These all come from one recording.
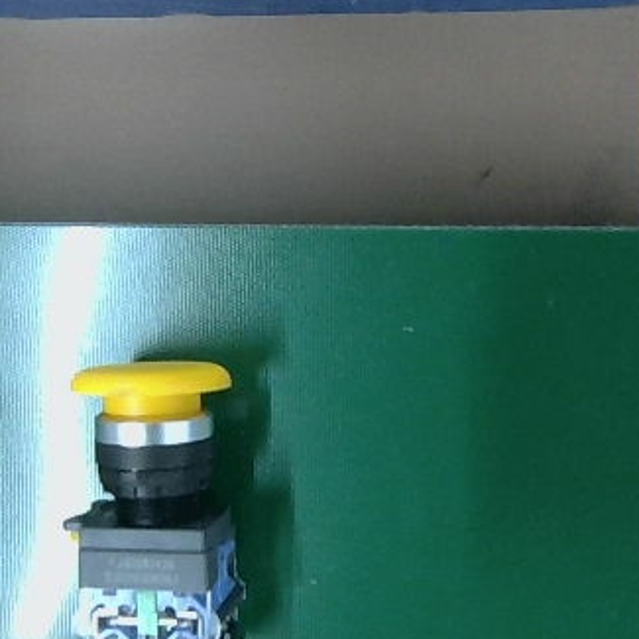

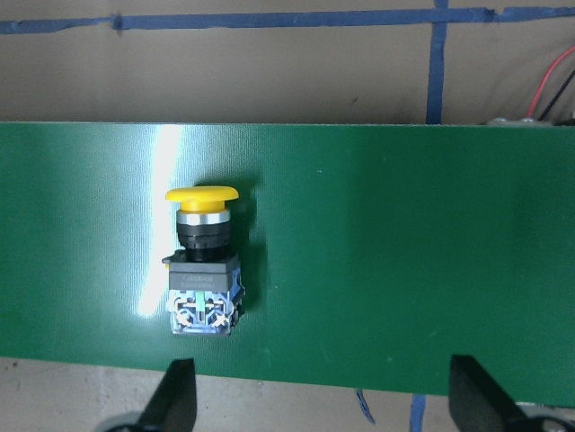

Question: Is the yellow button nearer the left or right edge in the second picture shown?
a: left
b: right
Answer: a: left

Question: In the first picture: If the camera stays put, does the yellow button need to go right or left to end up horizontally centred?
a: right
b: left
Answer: a: right

